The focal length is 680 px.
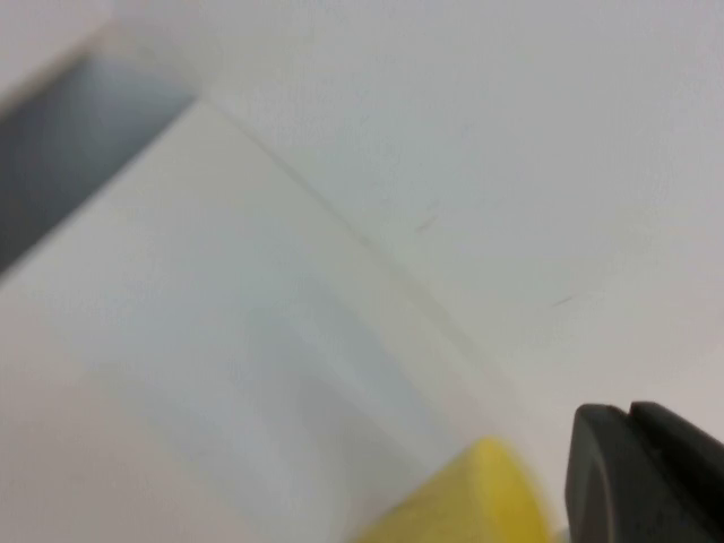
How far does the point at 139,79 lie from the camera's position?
55.0cm

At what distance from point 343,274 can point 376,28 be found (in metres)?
0.18

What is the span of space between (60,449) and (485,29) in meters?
0.40

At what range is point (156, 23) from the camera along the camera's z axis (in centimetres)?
52.6

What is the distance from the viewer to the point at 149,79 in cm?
54.9

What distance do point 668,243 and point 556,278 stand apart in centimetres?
9.3

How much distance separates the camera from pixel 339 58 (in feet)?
1.72

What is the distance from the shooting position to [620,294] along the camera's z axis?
1.972 feet

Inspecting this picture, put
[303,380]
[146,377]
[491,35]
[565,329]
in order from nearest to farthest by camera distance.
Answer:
[146,377] → [303,380] → [491,35] → [565,329]

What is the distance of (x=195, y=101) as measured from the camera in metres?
0.56

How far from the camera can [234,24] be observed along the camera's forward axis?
0.52 metres

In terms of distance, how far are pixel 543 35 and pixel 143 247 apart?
31.9 centimetres

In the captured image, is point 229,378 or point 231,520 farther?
point 229,378

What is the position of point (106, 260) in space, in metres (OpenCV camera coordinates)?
(-0.133, -0.011, 0.365)

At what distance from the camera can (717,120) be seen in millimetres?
513

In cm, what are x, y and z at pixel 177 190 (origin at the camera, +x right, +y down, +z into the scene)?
(-11.9, -5.9, 44.9)

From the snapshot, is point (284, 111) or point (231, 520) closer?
point (231, 520)
